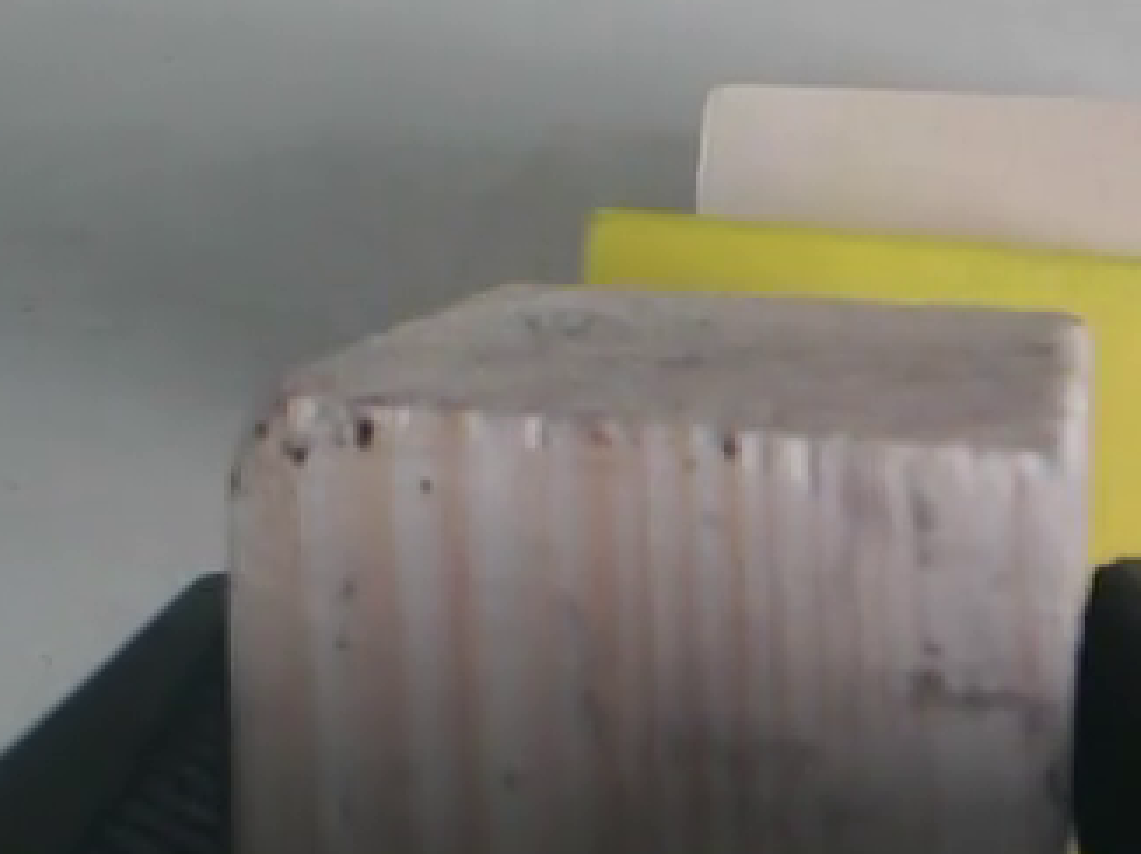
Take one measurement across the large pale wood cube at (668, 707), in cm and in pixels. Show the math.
Physical size ≈ 4.8 cm
Opposite edges: (236, 707), (1069, 707)
Size in pixels = 1069 - 236 = 833 px
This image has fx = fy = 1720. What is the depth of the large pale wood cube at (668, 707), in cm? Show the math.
Depth = focal length × physical size / size in pixels = 1720 × 4.8 / 833 = 9.9 cm
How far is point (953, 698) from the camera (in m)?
0.09
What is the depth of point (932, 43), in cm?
30.3
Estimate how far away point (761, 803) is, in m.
0.10
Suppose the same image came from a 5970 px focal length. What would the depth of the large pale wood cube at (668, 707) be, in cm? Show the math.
Depth = focal length × physical size / size in pixels = 5970 × 4.8 / 833 = 34.4 cm
